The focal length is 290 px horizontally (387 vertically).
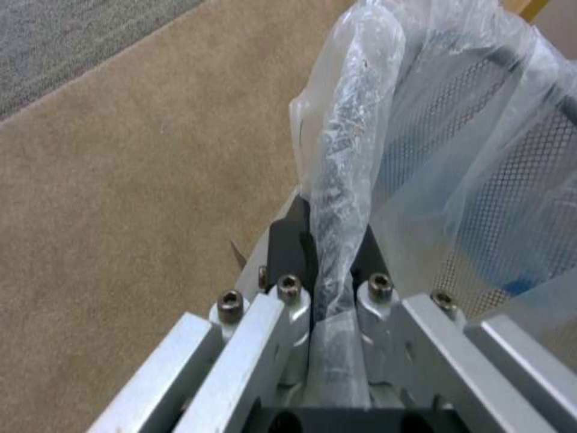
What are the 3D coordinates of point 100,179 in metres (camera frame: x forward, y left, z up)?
(0.457, 0.300, 0.048)

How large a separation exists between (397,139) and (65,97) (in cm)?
54.4

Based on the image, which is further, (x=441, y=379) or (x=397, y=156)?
(x=397, y=156)

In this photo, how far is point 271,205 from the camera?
0.545 m

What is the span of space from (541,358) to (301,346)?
61mm

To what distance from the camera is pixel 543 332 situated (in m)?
0.192

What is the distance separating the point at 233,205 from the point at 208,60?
25.8cm

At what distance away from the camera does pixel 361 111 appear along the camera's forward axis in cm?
11.3

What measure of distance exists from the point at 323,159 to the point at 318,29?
74.7cm

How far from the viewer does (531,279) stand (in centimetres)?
20.3

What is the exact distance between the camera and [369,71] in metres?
0.115

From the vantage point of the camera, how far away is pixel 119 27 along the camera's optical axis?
1.852ft

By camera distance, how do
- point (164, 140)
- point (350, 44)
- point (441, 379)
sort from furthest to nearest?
point (164, 140), point (350, 44), point (441, 379)

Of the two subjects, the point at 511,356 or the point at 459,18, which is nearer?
the point at 511,356

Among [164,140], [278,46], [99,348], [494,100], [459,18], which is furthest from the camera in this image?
[278,46]

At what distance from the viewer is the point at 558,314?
0.187 m

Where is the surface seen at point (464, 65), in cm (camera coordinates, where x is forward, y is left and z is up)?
(16.1, -9.7, 6.4)

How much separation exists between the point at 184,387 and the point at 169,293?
40.3 centimetres

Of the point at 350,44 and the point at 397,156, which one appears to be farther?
the point at 397,156

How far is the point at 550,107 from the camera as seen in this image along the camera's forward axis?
0.170m

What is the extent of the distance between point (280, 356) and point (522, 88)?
183 mm

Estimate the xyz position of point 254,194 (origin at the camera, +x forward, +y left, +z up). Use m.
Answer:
(0.541, 0.064, 0.035)

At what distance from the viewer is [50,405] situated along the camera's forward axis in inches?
13.83
